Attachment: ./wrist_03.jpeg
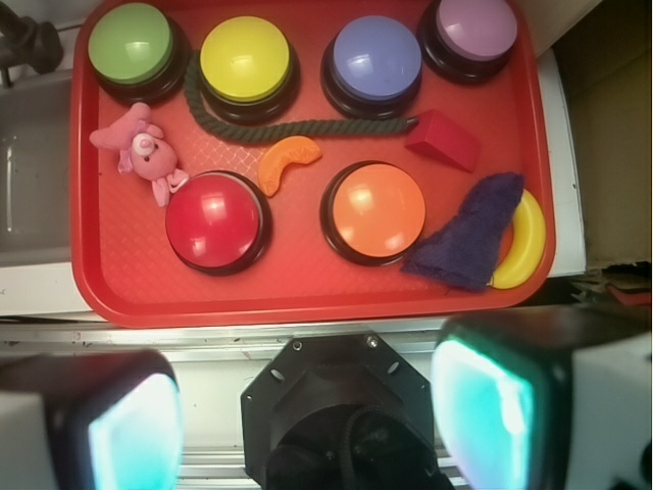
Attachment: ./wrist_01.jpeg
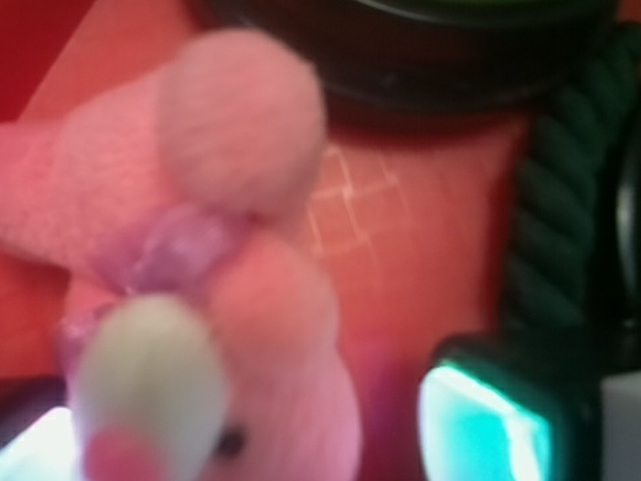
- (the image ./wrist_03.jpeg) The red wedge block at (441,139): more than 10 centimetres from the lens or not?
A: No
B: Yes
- B
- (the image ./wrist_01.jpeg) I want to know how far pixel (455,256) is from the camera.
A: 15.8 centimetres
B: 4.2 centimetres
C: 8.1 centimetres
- C
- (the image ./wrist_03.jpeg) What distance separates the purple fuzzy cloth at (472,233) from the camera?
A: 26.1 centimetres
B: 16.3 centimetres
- A
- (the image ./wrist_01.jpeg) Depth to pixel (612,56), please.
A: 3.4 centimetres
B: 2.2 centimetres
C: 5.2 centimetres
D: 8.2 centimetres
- D
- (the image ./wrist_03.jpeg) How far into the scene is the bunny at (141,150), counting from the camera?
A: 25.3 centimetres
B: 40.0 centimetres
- A
